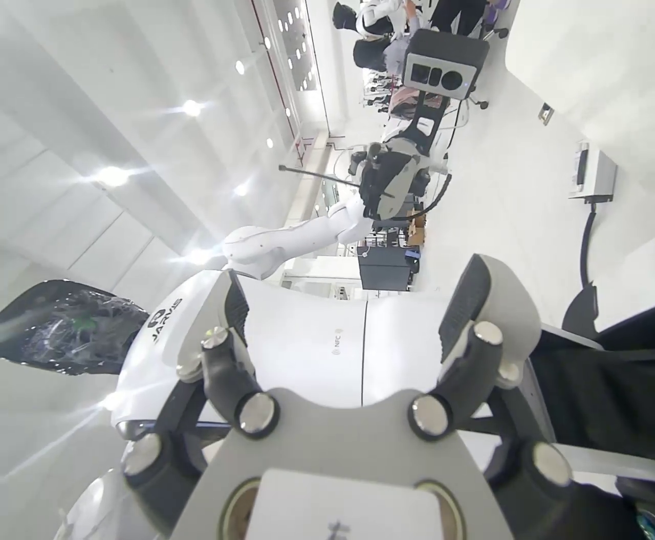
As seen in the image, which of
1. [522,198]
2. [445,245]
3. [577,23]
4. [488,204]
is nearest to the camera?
[577,23]

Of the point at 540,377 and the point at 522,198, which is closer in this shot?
the point at 540,377

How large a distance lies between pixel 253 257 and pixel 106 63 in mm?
4954

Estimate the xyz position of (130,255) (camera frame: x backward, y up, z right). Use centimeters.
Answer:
(-386.1, -4.5, -366.9)

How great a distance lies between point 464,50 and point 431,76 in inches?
1.13

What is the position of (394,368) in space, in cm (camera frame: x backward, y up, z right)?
(-31.2, -15.9, 6.5)

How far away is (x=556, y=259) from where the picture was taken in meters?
1.213

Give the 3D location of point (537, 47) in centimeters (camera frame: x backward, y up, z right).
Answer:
(-35.0, 31.7, 29.3)

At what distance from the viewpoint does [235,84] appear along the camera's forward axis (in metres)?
4.848

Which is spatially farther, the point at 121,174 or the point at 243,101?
the point at 243,101

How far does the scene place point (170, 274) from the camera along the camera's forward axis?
4.425 meters

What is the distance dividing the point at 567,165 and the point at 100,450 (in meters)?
5.650

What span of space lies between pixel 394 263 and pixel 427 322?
4839 mm

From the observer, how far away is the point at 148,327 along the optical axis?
367 millimetres

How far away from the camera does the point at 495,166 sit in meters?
1.902

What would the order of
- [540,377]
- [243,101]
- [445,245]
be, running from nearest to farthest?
[540,377] < [445,245] < [243,101]

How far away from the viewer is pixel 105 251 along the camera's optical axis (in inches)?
141.00

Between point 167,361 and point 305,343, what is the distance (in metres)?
0.199

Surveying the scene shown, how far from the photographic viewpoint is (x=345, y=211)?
1.804 ft

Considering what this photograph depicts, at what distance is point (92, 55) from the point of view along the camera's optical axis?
307.3 centimetres

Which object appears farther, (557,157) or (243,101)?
(243,101)

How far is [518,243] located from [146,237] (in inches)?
209.74

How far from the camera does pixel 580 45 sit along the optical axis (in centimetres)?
27.2
